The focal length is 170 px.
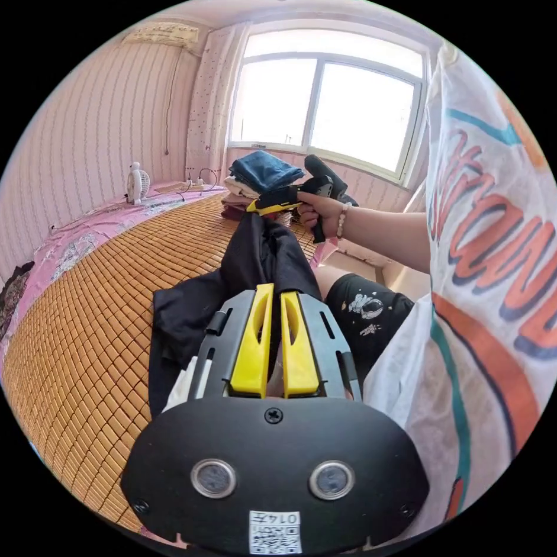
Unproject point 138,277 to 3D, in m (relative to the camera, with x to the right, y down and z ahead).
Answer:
(-0.423, -0.006, 0.400)

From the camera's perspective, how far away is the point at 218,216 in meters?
0.78

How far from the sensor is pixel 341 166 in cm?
130.9

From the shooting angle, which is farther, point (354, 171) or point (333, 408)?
point (354, 171)

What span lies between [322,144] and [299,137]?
0.865 ft

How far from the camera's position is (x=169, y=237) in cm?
58.1

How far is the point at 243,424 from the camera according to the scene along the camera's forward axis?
0.04 metres

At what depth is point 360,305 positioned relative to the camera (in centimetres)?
29.0

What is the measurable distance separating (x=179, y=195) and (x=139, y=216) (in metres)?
0.43

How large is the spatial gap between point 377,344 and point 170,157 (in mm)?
2527

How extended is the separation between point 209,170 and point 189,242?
153.6 centimetres

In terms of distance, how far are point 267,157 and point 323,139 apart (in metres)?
1.16

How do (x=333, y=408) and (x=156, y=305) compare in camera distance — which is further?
(x=156, y=305)

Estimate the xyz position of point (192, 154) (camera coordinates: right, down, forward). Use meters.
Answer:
(-1.092, -1.568, 1.601)

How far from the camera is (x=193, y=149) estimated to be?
1.55 meters

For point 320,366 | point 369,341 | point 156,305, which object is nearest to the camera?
point 320,366

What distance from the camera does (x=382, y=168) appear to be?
4.086ft

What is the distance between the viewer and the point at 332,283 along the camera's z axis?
39.3 cm

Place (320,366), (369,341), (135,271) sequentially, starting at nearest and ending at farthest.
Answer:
(320,366) < (369,341) < (135,271)

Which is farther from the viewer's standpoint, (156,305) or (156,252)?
(156,252)

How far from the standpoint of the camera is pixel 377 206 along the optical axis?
1356 millimetres

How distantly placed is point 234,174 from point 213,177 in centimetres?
120.5

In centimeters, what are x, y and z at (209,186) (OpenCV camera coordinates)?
(-60.6, -80.5, 126.5)
